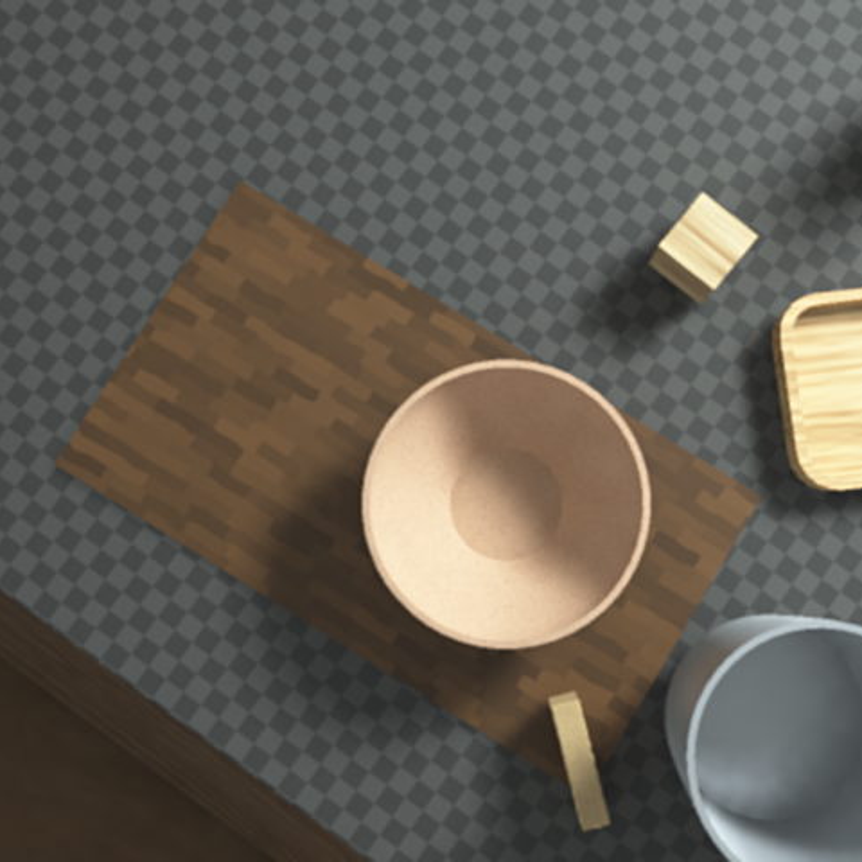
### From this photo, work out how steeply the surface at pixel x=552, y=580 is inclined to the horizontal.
42°

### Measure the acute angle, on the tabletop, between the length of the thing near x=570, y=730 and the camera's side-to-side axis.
76°

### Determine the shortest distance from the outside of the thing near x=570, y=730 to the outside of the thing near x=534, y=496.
44 mm

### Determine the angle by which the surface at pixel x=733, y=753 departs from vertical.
90°

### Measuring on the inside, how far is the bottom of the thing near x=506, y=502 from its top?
53 mm

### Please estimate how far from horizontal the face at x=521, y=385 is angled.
57°

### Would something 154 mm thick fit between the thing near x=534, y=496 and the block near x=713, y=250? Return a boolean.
False

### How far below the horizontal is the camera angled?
83°

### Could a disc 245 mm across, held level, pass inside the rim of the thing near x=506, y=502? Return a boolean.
False

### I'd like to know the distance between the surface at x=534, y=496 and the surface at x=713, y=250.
187 mm

